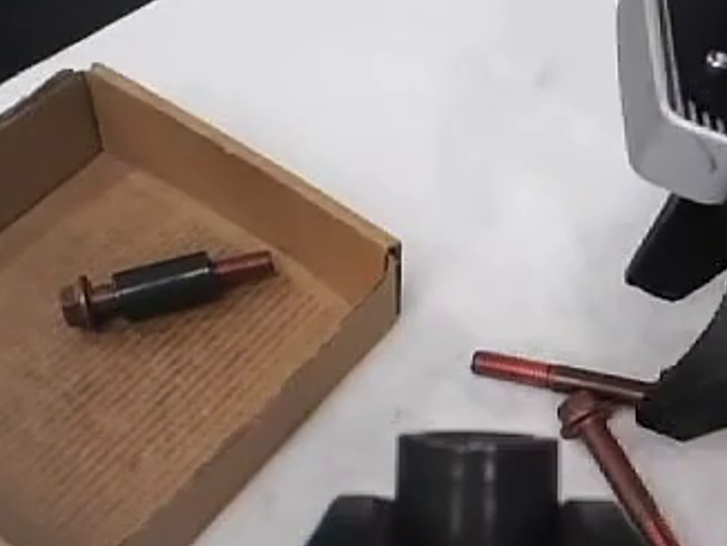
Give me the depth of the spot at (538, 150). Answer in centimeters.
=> 44.4 centimeters
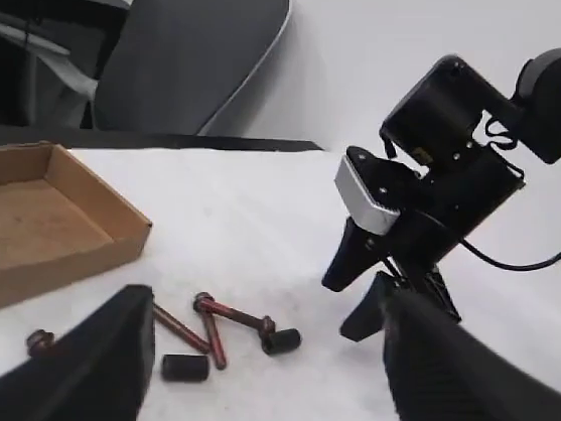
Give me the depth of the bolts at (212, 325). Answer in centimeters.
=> 41.7 centimeters
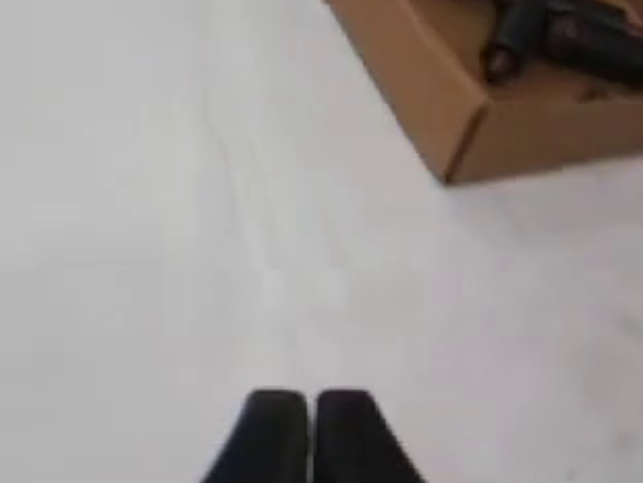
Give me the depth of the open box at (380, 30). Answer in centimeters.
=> 37.5 centimeters
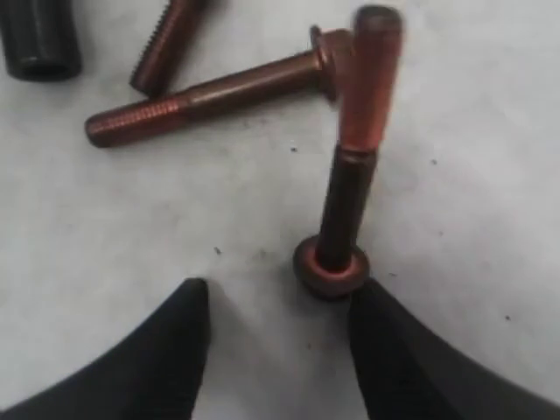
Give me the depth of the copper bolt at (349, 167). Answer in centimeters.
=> 9.1 centimeters
